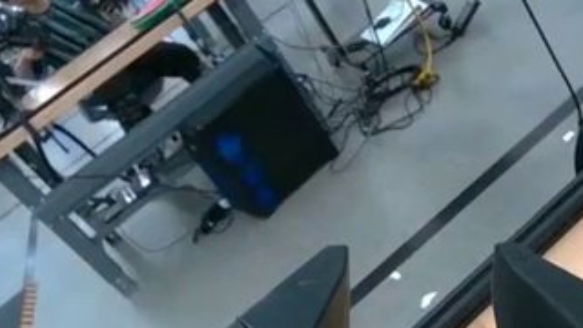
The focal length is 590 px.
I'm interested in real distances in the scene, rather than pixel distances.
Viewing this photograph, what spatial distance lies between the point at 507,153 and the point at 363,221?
24.98 inches

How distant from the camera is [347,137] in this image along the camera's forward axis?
10.001ft

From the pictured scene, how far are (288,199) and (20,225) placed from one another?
276.2 centimetres

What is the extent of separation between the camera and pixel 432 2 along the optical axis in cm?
335.4

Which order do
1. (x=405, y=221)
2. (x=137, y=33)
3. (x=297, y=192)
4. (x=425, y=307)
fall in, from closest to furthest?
(x=425, y=307), (x=405, y=221), (x=137, y=33), (x=297, y=192)

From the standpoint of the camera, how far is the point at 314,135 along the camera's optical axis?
9.407 ft

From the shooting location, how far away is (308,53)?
362.7cm

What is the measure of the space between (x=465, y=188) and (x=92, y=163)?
5.788 feet

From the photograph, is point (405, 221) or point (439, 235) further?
point (405, 221)

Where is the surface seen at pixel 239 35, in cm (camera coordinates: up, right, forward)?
(64.7, -25.1, 304.4)

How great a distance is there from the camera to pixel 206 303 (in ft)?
8.515

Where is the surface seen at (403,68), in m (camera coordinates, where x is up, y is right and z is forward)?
(0.508, 0.602, 3.109)

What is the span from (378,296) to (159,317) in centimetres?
115.2

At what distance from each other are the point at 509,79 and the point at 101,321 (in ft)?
7.447

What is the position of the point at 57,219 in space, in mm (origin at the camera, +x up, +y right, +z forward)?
(-268, -1107, 2969)

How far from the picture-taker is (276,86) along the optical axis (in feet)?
8.897

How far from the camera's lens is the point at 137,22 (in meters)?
2.683

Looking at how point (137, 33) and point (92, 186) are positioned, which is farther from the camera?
point (92, 186)

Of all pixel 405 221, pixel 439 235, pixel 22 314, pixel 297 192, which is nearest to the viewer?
pixel 439 235

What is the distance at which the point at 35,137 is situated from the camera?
2.701 m

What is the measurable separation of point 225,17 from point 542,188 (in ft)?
5.848

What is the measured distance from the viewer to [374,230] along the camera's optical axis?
2318 millimetres

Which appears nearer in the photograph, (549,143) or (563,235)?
(563,235)
